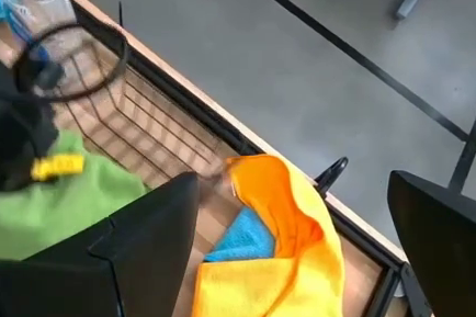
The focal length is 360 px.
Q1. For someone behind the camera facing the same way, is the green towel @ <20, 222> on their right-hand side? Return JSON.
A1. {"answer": "no"}

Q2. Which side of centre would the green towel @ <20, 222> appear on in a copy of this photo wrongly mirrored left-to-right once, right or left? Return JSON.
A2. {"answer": "right"}

